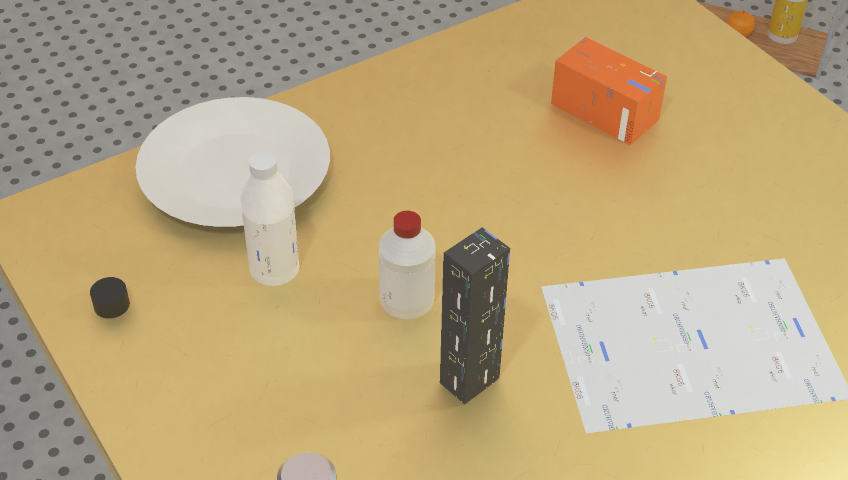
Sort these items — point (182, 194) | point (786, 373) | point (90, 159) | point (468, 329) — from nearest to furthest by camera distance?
point (468, 329), point (786, 373), point (182, 194), point (90, 159)

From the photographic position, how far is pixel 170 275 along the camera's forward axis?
1478 millimetres

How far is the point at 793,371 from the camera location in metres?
1.39

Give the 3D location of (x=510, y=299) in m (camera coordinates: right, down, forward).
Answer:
(0.100, 0.068, 1.457)

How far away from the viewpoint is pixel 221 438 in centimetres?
131.8

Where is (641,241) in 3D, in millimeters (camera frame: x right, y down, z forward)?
(262, 2, 1524)

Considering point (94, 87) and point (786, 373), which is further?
point (94, 87)

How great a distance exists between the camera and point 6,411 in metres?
2.15

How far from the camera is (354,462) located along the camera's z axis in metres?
1.30

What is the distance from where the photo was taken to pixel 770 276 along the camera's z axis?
4.873 ft

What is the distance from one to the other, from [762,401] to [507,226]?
37.1 cm

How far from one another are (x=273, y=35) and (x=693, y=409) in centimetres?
178.8

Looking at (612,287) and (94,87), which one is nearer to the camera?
(612,287)

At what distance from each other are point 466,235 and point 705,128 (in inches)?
14.89

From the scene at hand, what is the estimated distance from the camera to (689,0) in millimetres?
1874

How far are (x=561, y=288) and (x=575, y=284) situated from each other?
0.02 m

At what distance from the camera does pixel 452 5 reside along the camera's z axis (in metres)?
2.98
